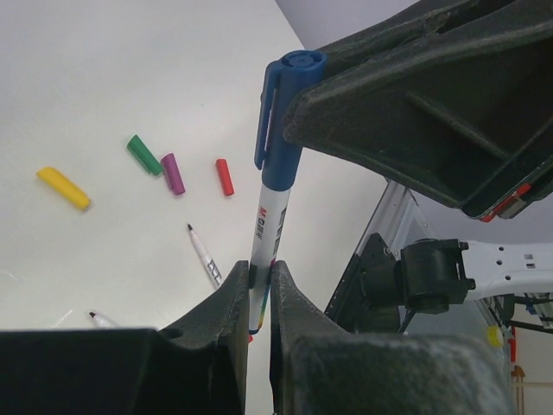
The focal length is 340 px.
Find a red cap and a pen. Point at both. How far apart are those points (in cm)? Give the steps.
Red cap: pixel (221, 164), depth ~ 38.1 cm
Pen: pixel (298, 71), depth ~ 8.7 cm
Offset across the image ~ 7.3 cm
Depth offset = 38.1 - 8.7 = 29.4 cm
Straight-line distance = sqrt(offset across the image**2 + depth offset**2) = sqrt(7.3**2 + 29.4**2) = 30.3 cm
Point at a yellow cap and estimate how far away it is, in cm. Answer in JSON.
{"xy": [66, 188], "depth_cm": 26.4}
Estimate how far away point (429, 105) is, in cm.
9.7
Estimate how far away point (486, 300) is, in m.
0.85
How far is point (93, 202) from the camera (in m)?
0.28
